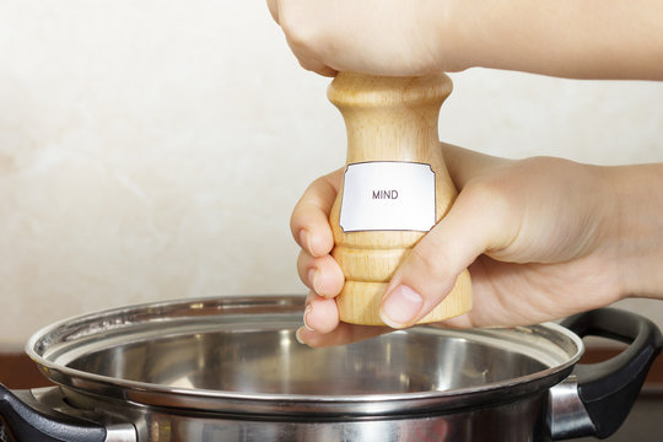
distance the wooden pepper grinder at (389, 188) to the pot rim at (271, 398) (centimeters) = 9.4
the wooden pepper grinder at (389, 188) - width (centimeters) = 4.4
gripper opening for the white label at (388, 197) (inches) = 1.4
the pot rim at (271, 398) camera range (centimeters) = 56.1
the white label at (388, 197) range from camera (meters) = 0.563
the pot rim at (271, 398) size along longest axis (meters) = 0.216
